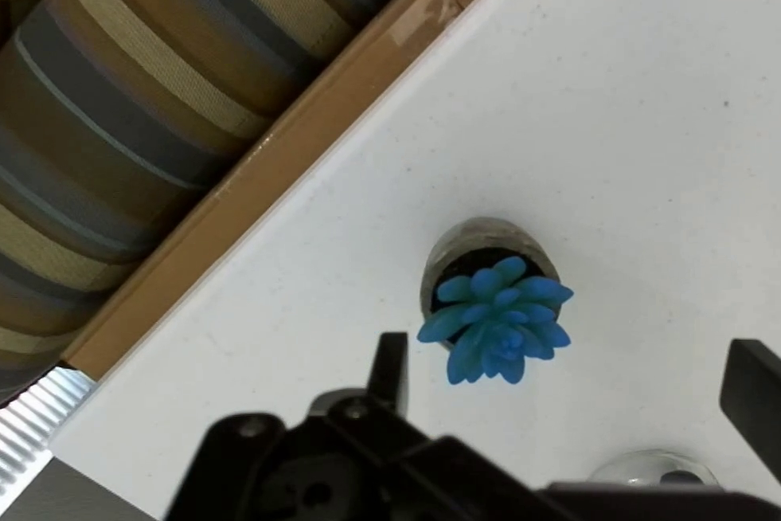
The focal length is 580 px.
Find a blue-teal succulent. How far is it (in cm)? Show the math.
Position in the image: (500, 313)
Opposite edges: (449, 354), (553, 280)
Apparent span = √((553 - 449)² + (354 - 280)²) = 128 px
Physical span ≈ 5.1 cm
Distance from the camera = focal length × physical span / apparent span = 580 × 5.1 / 128 = 23.1 cm
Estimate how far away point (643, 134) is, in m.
0.28
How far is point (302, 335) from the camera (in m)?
0.32
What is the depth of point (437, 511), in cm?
8.5
